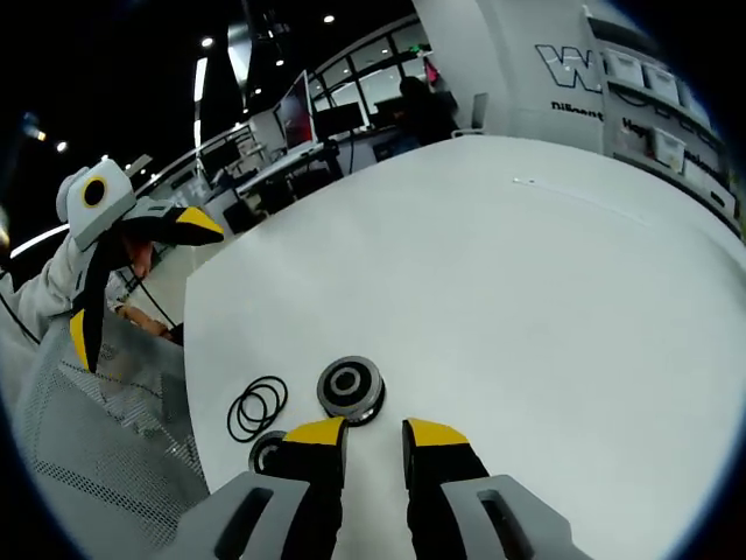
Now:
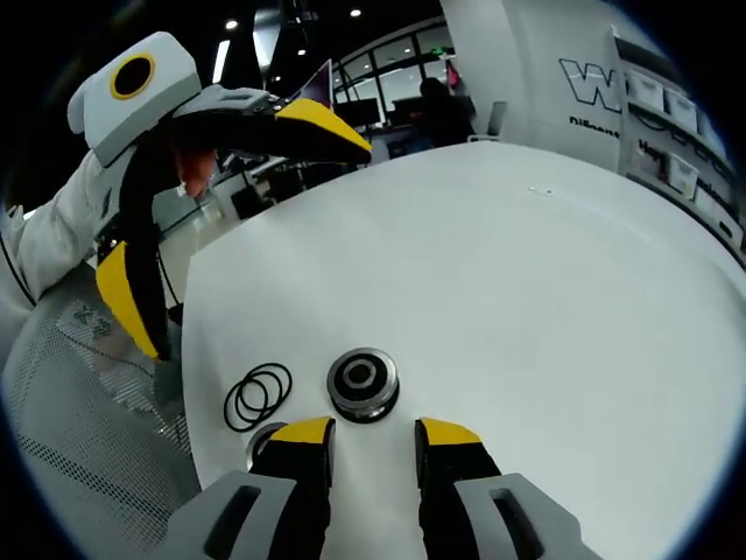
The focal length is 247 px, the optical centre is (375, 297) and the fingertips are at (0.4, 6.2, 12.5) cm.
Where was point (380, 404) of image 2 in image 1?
[367, 407]
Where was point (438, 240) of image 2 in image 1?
[422, 243]
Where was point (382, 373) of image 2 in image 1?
[367, 379]
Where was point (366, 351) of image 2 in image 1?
[351, 359]
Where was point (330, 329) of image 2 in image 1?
[320, 338]
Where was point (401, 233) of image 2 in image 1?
[386, 239]
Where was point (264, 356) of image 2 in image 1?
[261, 369]
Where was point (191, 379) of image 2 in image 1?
[196, 397]
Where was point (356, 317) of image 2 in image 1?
[344, 325]
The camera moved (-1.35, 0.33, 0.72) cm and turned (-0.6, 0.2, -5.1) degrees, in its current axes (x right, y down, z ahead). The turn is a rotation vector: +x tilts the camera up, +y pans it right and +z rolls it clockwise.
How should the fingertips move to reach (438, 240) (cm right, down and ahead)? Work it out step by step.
Match in image 1: (422, 243)
Lens distortion: too large to triangulate
Estimated depth ≈ 26.5 cm
Right of the camera ≈ 7.0 cm
Down from the camera ≈ -6.4 cm
From the fingertips = (right, down, depth) - fingertips = (7.0, -6.4, 26.5) - (0.4, 6.2, 12.5) = (6.6, -12.6, 14.0) cm
If I closed now, would that point be between the fingertips? no
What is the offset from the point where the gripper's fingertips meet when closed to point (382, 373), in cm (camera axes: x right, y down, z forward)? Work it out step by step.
Match in image 1: (367, 379)
Lens distortion: small
Corrected for the turn = (367, 379) rotated by (0.6, -0.2, 5.1) degrees = (359, 375)
Parallax in x = 359 - 382 = -23 px
Pixels from centre = 359 - 375 = -16 px
Depth = (focal length × move right - pixels from centre × move ahead) / parallax = (247 × (-1.35) - (-16) × 0.72) / (-23) = (-333.45 - (-11.52)) / (-23) = -321.93 / (-23) = 14.0 cm
Right of the camera ≈ 0.4 cm
Down from the camera ≈ 4.5 cm
From the fingertips = (right, down, depth) - fingertips = (0.4, 4.5, 14.0) - (0.4, 6.2, 12.5) = (0.0, -1.7, 1.5) cm
If I closed now, would that point be between the fingertips? maybe
